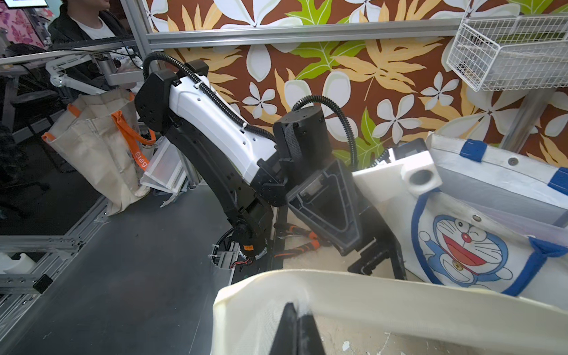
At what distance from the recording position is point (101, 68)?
0.714 m

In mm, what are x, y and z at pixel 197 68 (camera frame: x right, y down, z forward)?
(-132, -155, 363)

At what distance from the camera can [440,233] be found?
41.6 centimetres

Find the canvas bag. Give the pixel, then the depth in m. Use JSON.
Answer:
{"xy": [464, 245], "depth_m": 0.376}

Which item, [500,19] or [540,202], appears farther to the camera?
[500,19]

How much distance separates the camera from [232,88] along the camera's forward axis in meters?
0.654

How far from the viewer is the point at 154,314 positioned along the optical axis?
1.546 ft

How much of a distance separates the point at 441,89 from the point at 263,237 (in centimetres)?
61.1

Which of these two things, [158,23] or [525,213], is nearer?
[525,213]

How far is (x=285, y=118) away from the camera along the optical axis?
0.306 metres

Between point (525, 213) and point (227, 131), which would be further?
point (525, 213)

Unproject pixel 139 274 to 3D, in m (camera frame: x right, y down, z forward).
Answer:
(-0.338, 0.213, 0.547)

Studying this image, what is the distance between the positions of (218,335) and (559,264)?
42.9 centimetres

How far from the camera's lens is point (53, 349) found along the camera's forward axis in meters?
0.439

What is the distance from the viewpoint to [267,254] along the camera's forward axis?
55.2cm

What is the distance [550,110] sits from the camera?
1.919ft

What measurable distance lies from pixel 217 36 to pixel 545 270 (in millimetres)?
728

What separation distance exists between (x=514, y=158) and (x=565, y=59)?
0.212 meters
